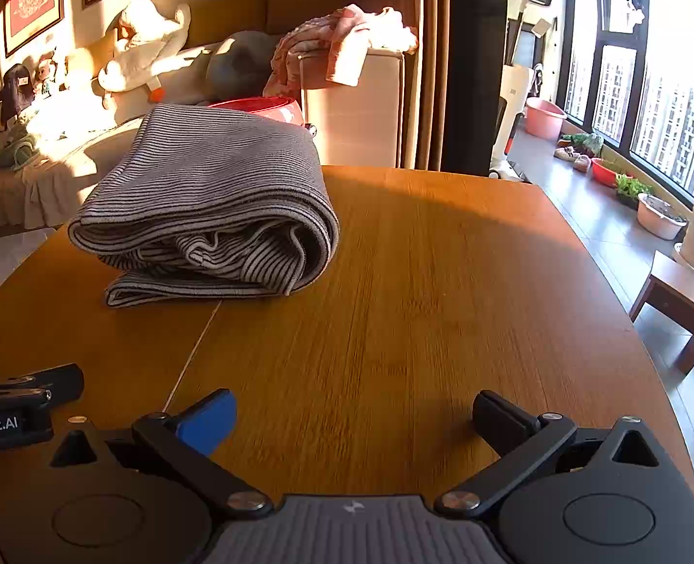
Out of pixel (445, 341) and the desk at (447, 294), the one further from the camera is the desk at (447, 294).
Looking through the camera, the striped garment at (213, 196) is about 190 millimetres away.
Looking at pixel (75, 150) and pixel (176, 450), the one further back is pixel (75, 150).
